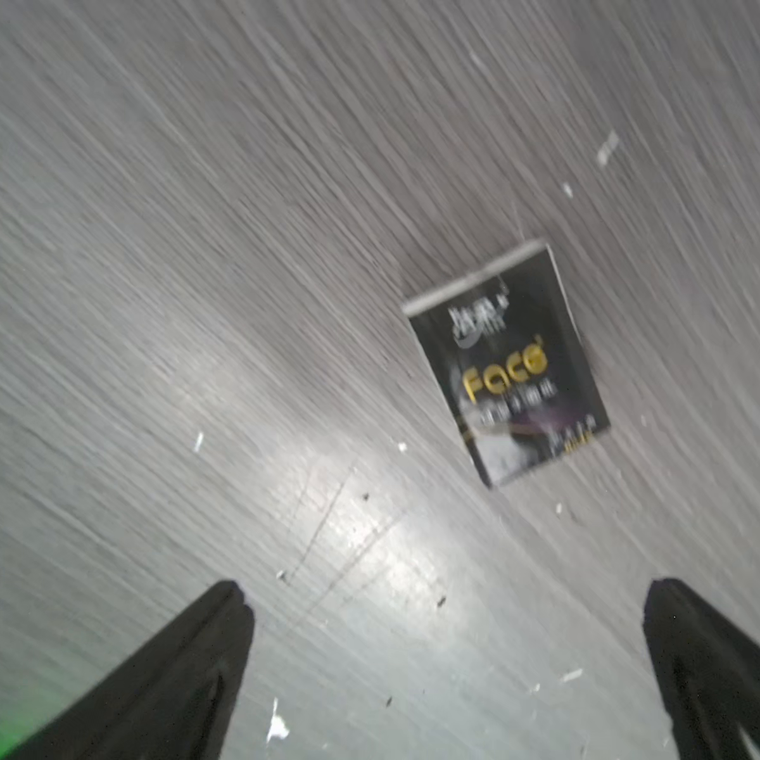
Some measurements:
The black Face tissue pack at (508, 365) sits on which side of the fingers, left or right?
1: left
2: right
2
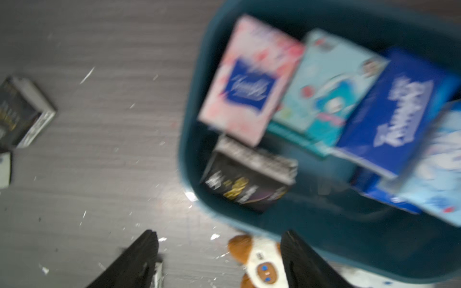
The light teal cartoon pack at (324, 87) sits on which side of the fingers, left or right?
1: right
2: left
1
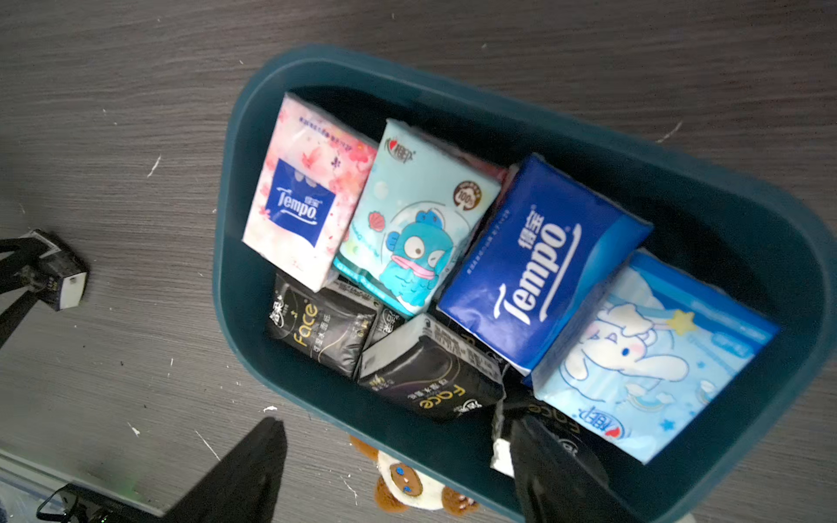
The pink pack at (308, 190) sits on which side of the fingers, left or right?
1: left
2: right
1
